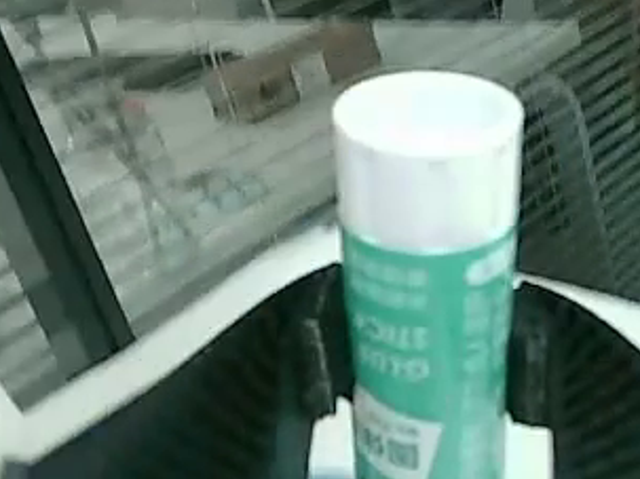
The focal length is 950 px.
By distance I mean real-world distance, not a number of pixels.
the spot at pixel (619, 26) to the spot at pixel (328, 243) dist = 54.7cm
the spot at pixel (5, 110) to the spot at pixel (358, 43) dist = 31.1cm
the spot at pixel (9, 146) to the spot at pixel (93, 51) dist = 9.0cm
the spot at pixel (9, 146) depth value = 67.4cm
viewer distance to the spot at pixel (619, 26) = 104.8cm
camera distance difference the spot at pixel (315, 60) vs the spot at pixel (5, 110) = 15.5cm
